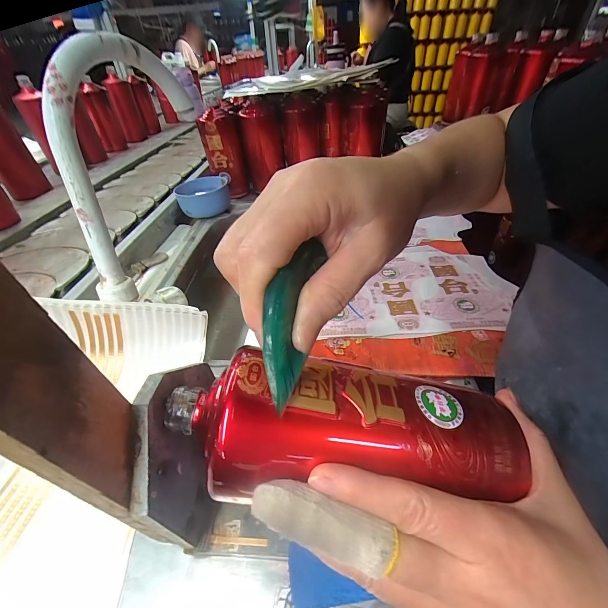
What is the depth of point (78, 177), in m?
0.27
